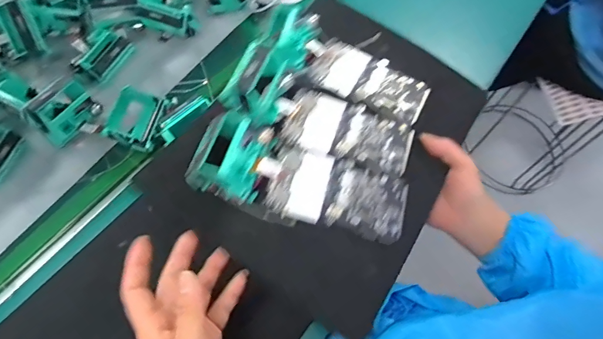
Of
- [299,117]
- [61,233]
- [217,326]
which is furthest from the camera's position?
[61,233]

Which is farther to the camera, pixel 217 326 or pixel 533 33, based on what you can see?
pixel 533 33

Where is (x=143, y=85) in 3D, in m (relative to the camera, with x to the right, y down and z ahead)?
(-0.218, -0.115, 0.537)

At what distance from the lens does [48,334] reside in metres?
0.397

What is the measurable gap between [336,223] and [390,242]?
0.172 ft

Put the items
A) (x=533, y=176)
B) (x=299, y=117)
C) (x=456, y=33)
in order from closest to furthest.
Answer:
(x=299, y=117)
(x=456, y=33)
(x=533, y=176)

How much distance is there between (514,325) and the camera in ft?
0.826

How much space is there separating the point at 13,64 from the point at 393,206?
50.6 centimetres

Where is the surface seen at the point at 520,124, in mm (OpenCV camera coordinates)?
(858, -178, 1524)

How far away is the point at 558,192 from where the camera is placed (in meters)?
1.695

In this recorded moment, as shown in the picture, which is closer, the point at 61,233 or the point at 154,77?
the point at 61,233

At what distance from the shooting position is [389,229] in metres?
0.366

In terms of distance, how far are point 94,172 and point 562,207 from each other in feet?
6.131

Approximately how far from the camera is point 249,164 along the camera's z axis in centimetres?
35.4

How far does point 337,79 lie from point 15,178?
39.2 cm

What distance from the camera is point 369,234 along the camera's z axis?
360mm

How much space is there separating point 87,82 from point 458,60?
1.046 meters

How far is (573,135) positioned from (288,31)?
1.531 m

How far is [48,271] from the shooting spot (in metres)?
0.428

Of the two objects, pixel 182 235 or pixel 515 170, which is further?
pixel 515 170

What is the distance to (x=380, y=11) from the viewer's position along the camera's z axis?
1250 mm

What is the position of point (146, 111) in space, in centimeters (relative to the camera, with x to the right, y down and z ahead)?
(-20.3, -7.7, 51.1)

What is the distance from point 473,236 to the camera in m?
0.430
